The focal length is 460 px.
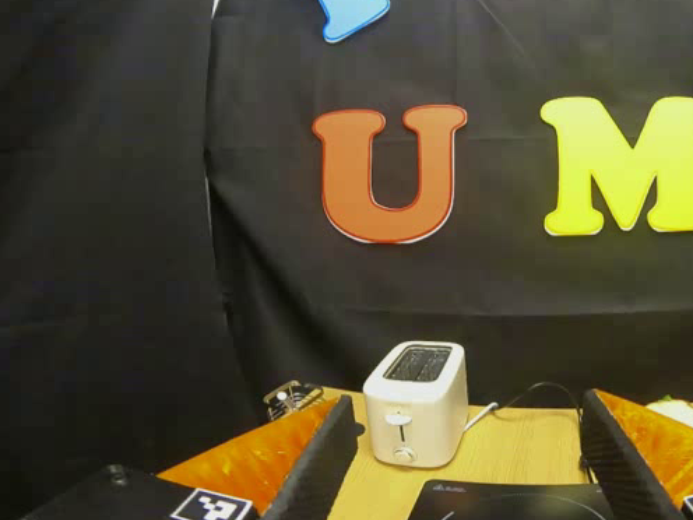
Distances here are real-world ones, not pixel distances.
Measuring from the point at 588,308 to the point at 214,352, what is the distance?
2.531 ft

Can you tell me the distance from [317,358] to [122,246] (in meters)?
0.478

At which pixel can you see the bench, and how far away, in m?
[507, 455], 0.591 m

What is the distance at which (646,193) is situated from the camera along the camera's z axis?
2.145ft

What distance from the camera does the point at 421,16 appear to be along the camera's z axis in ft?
2.461

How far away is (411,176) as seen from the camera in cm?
81.3

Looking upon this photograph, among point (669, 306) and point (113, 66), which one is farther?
point (113, 66)

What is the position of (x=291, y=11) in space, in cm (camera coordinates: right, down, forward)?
(-16.2, -60.3, 84.8)

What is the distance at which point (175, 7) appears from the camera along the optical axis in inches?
30.79

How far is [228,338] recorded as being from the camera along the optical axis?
3.176ft

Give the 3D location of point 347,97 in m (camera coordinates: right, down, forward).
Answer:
(-0.012, -0.361, 0.835)

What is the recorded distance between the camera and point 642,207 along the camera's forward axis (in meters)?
0.662

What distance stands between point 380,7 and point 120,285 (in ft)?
2.622

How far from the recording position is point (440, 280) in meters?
0.816

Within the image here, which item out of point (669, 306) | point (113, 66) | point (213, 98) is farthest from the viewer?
point (213, 98)

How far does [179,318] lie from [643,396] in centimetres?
93.8

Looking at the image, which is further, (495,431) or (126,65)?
(126,65)

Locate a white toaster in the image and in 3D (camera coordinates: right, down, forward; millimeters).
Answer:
(415, 403), at (79, 213, 553)

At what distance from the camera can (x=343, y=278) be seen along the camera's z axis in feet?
2.912
